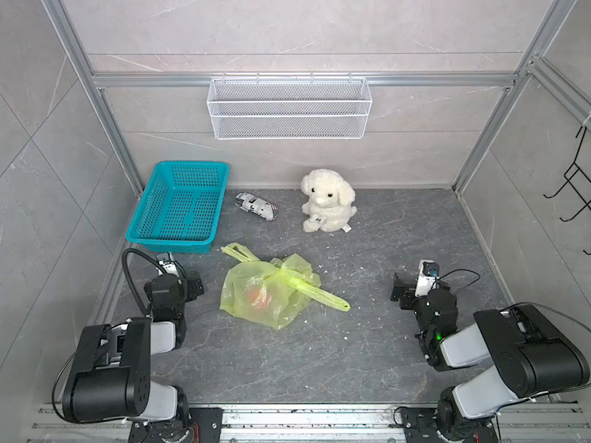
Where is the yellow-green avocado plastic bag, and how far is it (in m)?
(266, 294), 0.794 m
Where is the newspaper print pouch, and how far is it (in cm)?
(259, 207), 112.4 cm
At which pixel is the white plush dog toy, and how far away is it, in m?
(330, 199), 0.969 m
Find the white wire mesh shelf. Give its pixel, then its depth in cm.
(236, 112), 90.1 cm
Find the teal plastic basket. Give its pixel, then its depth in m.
(181, 206), 1.171 m
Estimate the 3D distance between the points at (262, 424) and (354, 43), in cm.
96.3
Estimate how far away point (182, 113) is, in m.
1.036
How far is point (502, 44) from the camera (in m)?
0.873
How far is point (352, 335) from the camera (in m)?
0.887
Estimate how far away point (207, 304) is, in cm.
94.9
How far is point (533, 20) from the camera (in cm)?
83.3
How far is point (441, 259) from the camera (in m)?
1.034
